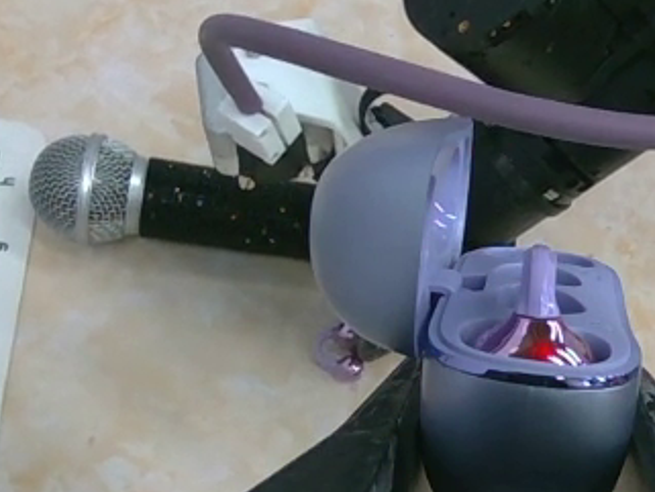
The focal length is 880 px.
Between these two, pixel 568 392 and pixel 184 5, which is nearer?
pixel 568 392

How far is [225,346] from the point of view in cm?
44.2

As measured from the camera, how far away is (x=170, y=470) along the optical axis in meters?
0.406

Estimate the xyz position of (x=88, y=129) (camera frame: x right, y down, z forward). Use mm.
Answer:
(-120, -60, 499)

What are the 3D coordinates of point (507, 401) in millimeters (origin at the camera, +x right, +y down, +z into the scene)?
(20, 17, 96)

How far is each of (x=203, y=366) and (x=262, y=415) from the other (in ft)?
0.120

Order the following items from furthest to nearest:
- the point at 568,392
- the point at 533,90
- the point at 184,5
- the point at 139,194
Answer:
the point at 184,5 > the point at 139,194 > the point at 533,90 > the point at 568,392

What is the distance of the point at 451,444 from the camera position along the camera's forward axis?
4.00 inches

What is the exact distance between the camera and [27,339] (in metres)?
0.430

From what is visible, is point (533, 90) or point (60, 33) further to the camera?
point (60, 33)

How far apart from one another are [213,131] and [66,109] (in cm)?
21.9

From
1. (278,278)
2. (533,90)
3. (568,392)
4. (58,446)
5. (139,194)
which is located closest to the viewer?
(568,392)

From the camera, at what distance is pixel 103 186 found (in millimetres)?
425

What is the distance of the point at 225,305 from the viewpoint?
1.491ft

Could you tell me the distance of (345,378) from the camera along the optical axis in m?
0.439

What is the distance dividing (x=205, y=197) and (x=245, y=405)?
100 mm

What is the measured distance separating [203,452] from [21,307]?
0.352 ft

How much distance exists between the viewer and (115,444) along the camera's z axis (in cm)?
41.0

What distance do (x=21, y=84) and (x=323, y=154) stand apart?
0.250 meters

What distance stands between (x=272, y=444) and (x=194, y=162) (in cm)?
16.3

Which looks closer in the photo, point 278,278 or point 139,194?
point 139,194

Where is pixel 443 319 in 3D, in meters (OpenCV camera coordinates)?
(0.014, 0.009, 0.106)

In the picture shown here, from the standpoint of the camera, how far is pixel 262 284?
0.463 m
